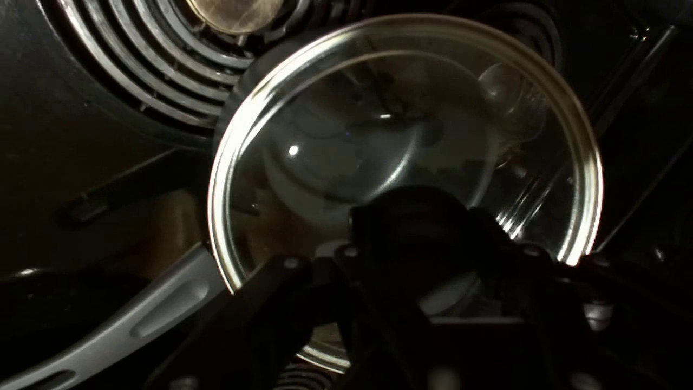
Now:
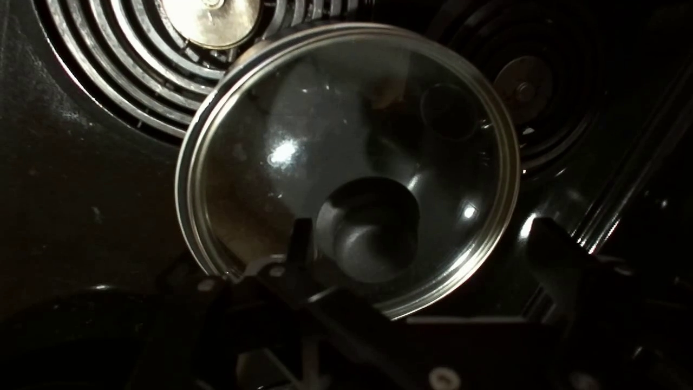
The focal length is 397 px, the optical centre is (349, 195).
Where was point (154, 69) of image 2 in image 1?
[168, 52]
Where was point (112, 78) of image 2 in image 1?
[121, 60]
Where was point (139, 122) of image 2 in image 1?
[144, 106]
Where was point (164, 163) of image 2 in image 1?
[165, 147]
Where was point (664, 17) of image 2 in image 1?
[602, 38]
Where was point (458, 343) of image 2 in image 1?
on the gripper
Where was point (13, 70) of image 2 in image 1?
out of view
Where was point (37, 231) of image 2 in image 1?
[13, 219]
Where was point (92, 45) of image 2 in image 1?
[100, 21]
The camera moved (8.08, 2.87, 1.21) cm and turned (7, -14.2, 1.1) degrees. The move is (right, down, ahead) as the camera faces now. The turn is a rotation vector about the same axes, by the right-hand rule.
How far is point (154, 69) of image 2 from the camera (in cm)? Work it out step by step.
In image 1: (168, 52)
Lens distortion: small
With the camera's turn undone = (168, 52) rotated by (-7, 14.2, -1.1) degrees = (279, 116)
Parallax in x = 279 - 154 = 125 px
Pixels from centre = 279 - 349 = -70 px
Depth = (focal length · move right - pixels from centre · move ahead) / parallax = (397 · 8.08 - (-70) · 1.21) / 125 = (3207.76 - (-84.7)) / 125 = 3292.46 / 125 = 26.3 cm
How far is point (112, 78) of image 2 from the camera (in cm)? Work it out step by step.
In image 1: (121, 60)
Lens distortion: small
With the camera's turn undone = (121, 60) rotated by (-7, 14.2, -1.1) degrees = (241, 126)
Parallax in x = 241 - 112 = 129 px
Pixels from centre = 241 - 349 = -108 px
Depth = (focal length · move right - pixels from centre · move ahead) / parallax = (397 · 8.08 - (-108) · 1.21) / 129 = (3207.76 - (-130.68)) / 129 = 3338.44 / 129 = 25.9 cm
